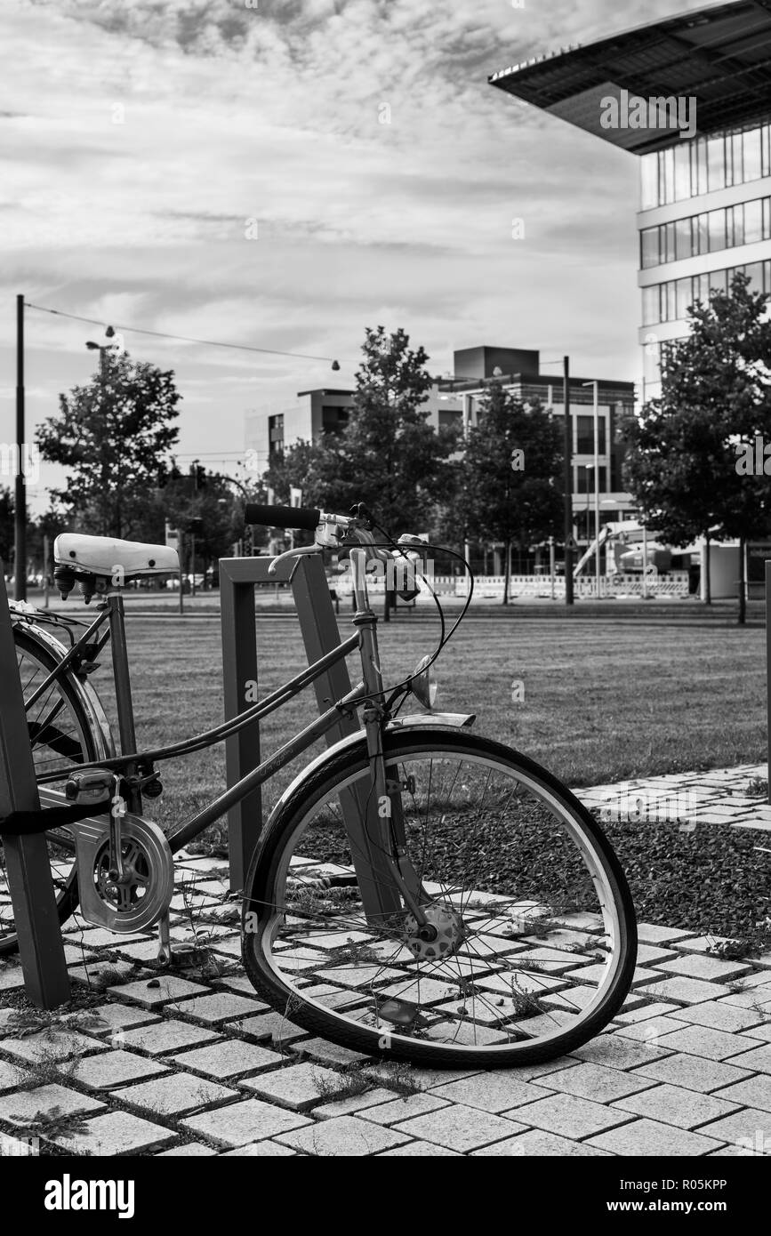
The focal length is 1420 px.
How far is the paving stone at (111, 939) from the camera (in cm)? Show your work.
Opposite edges: (64, 939), (149, 939)
Physical size ≈ 27.5 cm
Size in pixels = 149 - 64 = 85 px
Depth = focal length · physical size / size in pixels = 1420 · 27.5 / 85 = 459.4 cm
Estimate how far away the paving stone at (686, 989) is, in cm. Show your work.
Opposite edges: (635, 991), (727, 993)
Physical size ≈ 25.5 cm
Size in pixels = √((727 - 635)² + (993 - 991)²) = 92 px
Depth = focal length · physical size / size in pixels = 1420 · 25.5 / 92 = 393.6 cm
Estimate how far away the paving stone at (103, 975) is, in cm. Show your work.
Opposite edges: (70, 979), (136, 971)
Physical size ≈ 19.6 cm
Size in pixels = √((136 - 70)² + (979 - 971)²) = 66 px
Depth = focal length · physical size / size in pixels = 1420 · 19.6 / 66 = 421.7 cm
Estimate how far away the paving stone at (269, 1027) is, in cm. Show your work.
Opposite edges: (241, 1020), (305, 1037)
Physical size ≈ 17.0 cm
Size in pixels = √((305 - 241)² + (1037 - 1020)²) = 66 px
Depth = focal length · physical size / size in pixels = 1420 · 17.0 / 66 = 365.8 cm
